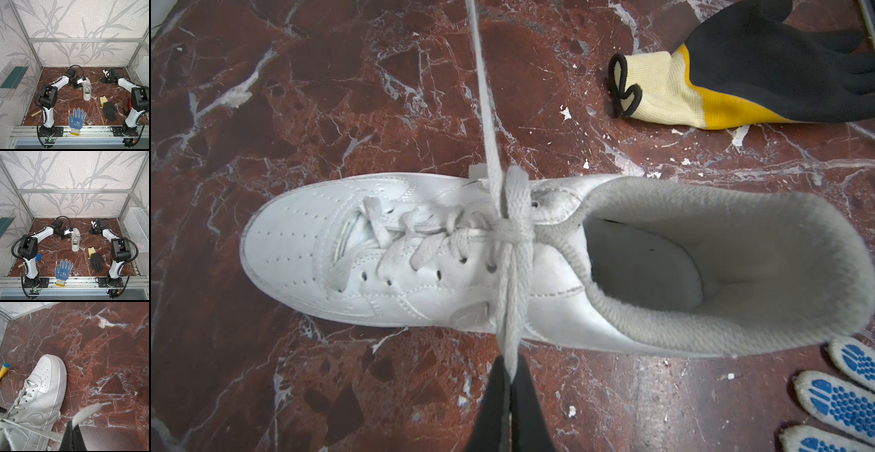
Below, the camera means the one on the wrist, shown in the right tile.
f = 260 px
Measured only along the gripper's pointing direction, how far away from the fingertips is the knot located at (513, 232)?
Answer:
1.2 centimeters
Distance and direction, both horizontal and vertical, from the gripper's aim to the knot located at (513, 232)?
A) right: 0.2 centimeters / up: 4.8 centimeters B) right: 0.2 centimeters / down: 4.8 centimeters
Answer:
A)
